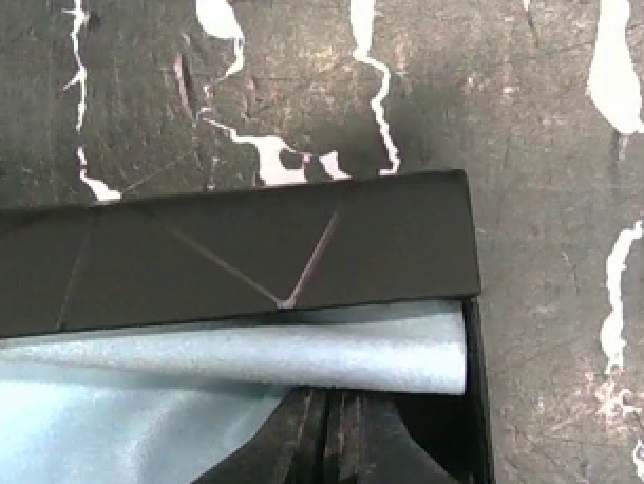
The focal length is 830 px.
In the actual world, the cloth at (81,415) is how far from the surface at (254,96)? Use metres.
That's roughly 0.065 metres.
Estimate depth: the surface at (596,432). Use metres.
It's 0.150 metres away.
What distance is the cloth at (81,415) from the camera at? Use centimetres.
I'd say 15.0 centimetres.
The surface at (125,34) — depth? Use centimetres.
Estimated at 14.9 centimetres.
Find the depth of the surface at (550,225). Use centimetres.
Looks like 14.7 centimetres.
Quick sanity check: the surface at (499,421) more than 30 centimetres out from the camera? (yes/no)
no
